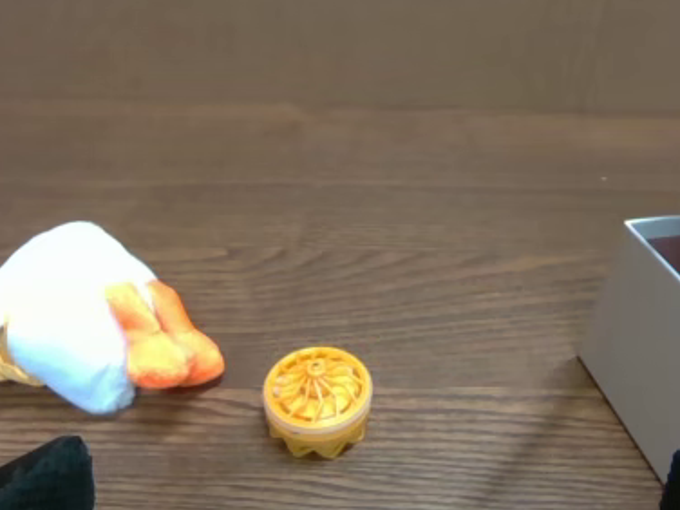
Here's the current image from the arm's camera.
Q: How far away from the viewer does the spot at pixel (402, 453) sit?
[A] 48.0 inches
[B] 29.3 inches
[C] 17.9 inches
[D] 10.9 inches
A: D
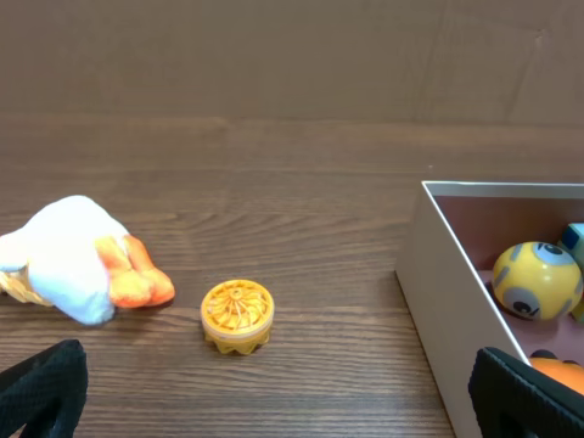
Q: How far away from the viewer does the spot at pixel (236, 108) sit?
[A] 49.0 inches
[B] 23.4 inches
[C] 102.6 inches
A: B
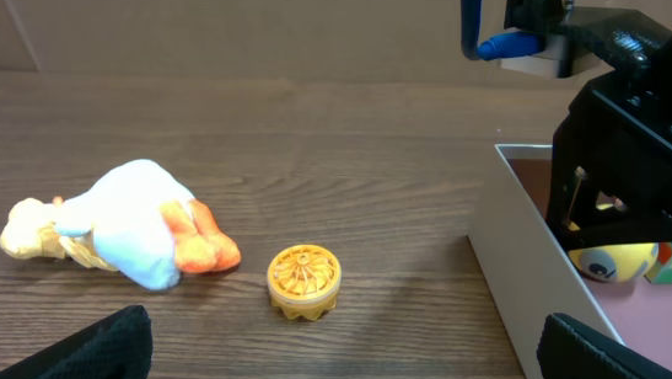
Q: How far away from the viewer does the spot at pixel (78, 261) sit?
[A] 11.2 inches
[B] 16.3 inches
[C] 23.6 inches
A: A
